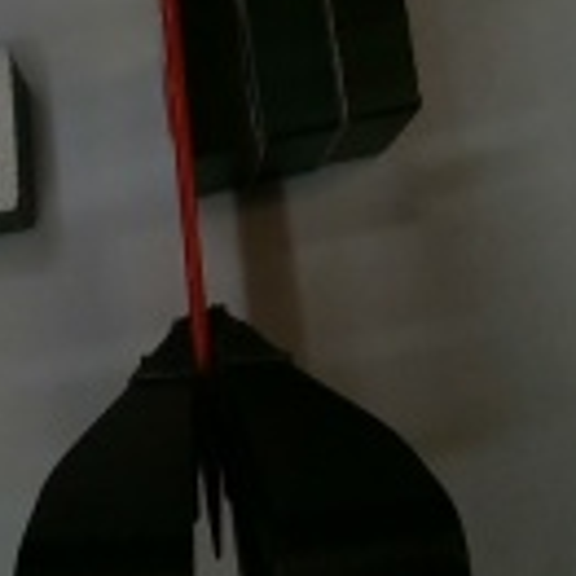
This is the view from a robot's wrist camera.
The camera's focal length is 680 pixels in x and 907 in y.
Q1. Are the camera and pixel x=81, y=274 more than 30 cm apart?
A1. No.

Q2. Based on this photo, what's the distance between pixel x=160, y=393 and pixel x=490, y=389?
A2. About 14.2 cm.

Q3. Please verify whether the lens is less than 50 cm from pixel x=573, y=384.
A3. Yes.

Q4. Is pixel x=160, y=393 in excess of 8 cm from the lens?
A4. Yes.

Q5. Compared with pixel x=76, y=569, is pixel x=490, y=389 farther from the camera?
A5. Yes.

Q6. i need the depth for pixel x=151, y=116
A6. About 21.0 cm.

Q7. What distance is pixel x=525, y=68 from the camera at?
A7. About 22.8 cm.

